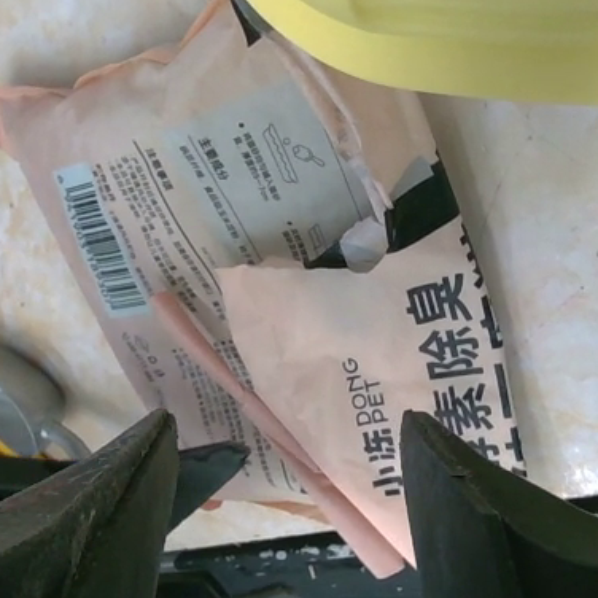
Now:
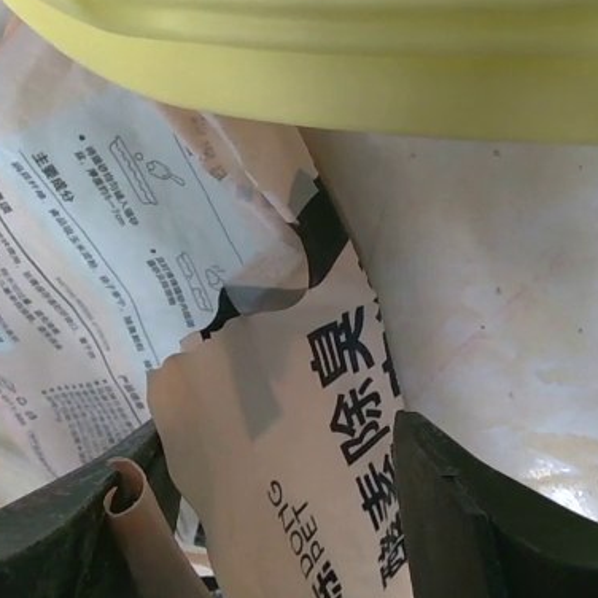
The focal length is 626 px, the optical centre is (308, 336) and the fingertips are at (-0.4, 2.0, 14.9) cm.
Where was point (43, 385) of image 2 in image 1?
[174, 345]
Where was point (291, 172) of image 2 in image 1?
[409, 159]
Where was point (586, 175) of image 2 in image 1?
out of view
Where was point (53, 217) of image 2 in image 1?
[207, 193]
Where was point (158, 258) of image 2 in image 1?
[292, 229]
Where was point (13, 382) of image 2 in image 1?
[148, 342]
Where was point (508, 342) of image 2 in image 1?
out of view
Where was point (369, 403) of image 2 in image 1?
[466, 344]
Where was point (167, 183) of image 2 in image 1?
[309, 164]
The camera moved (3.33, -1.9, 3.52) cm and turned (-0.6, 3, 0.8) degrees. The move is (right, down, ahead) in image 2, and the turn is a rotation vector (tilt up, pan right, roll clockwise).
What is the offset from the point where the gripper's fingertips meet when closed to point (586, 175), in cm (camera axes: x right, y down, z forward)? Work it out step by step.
In image 1: out of view, so can't triangulate
Estimated depth ~ 16.1 cm
Right of the camera = (x - centre x) * depth / focal length = (586 - 308) * 16.1 / 626 = 7.1 cm
Down from the camera = (y - centre y) * depth / focal length = (175 - 336) * 16.1 / 626 = -4.1 cm
Offset = (right, down, depth) - fingertips = (7.1, -4.1, 16.1) - (-0.4, 2.0, 14.9) = (7.5, -6.1, 1.2) cm
Between the fingers? no
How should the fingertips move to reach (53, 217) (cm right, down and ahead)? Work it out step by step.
In image 1: (207, 193)
Lens distortion: small
Corrected for the turn = (207, 193) rotated by (0.6, -3, -0.8) degrees = (171, 186)
Shift in x = 171 - 53 = 118 px
Pixels from centre = 171 - 308 = -137 px
Depth = (focal length * move right - pixels from centre * move ahead) / shift = (626 * 3.33 - (-137) * 3.52) / 118 = (2084.58 - (-482.24)) / 118 = 2566.82 / 118 = 21.8 cm
Right of the camera = (x - centre x) * depth / focal length = (53 - 308) * 21.8 / 626 = -8.9 cm
Down from the camera = (y - centre y) * depth / focal length = (217 - 336) * 21.8 / 626 = -4.1 cm
Offset = (right, down, depth) - fingertips = (-8.9, -4.1, 21.8) - (-0.4, 2.0, 14.9) = (-8.5, -6.1, 6.9) cm
Between the fingers? no
